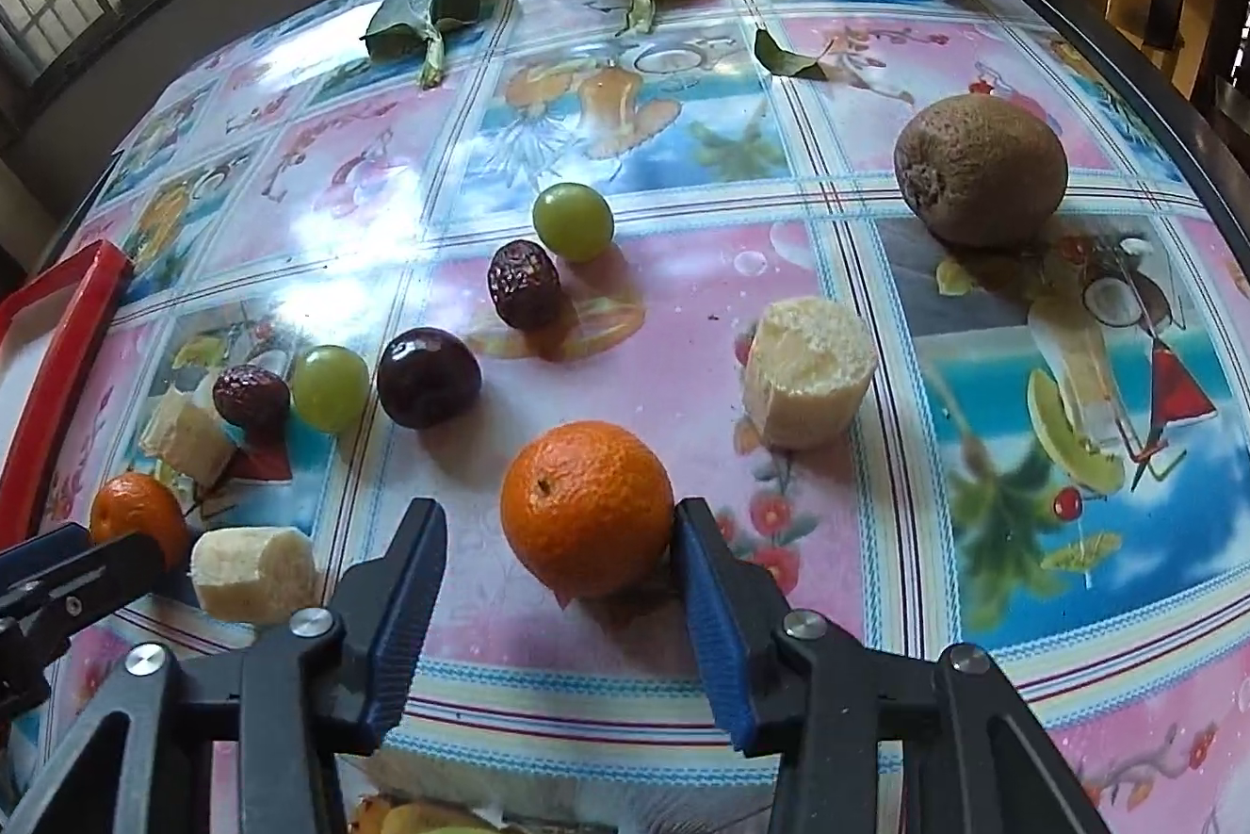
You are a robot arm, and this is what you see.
> Quick check: width of the grape at (429, 377)? (in centimeters) Return JSON.
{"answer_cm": 2.9}
> Is it the grape at (429, 377) or the orange at (589, 507) that's closer to the camera? Return JSON.
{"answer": "orange"}
> Is the orange at (589, 507) more than 2 cm wide, edge to edge? Return JSON.
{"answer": true}
> How far away from the viewer does the table at (890, 596) sit? (in centimeters) Return JSON.
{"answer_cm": 10.3}
